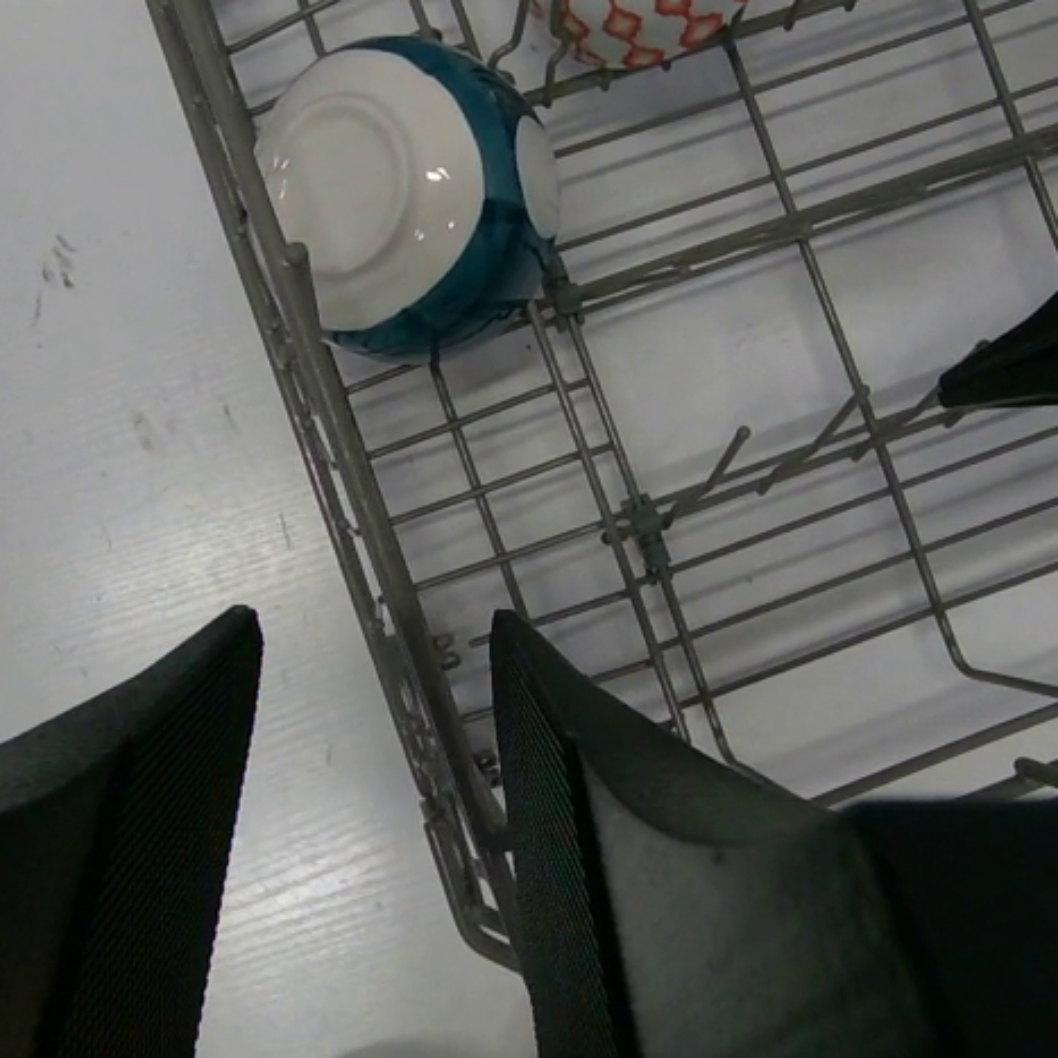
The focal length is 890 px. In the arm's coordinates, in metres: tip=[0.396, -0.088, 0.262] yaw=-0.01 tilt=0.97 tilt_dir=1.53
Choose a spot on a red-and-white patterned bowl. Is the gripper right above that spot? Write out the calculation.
Red-and-white patterned bowl: at (628, 16)
Spot straight below the gripper: (378, 609)
Error right in the image ≈ 0.089 m
Error up in the image ≈ 0.217 m
Image right, in the arm's axes = (cos(yaw), sin(yaw)) = (cos(-0.01), sin(-0.01)) = (1.000, -0.010)
Image up, in the arm's axes = (-sin(yaw), cos(yaw)) = (0.010, 1.000)
Move = error right × image right + error up × image up = 0.089 × (1.000, -0.010) + 0.217 × (0.010, 1.000) = (0.091, 0.216) m
New position = tip + move = (0.396, -0.088) + (0.091, 0.216) = (0.487, 0.128) m
Length of the move = √(0.091² + 0.216²) = 0.234 m
Lined up (within 0.02 m)? 0.234 ≥ 0.02, so no
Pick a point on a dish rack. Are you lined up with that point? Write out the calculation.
Dish rack: at (705, 470)
Spot straight below the gripper: (378, 609)
Error right in the image ≈ 0.149 m
Error up in the image ≈ 0.064 m
Image right, in the arm's axes = (cos(yaw), sin(yaw)) = (cos(-0.01), sin(-0.01)) = (1.000, -0.010)
Image up, in the arm's axes = (-sin(yaw), cos(yaw)) = (0.010, 1.000)
Move = error right × image right + error up × image up = 0.149 × (1.000, -0.010) + 0.064 × (0.010, 1.000) = (0.150, 0.063) m
New position = tip + move = (0.396, -0.088) + (0.150, 0.063) = (0.546, -0.025) m
Length of the move = √(0.150² + 0.063²) = 0.163 m
Lined up (within 0.02 m)? 0.163 ≥ 0.02, so no
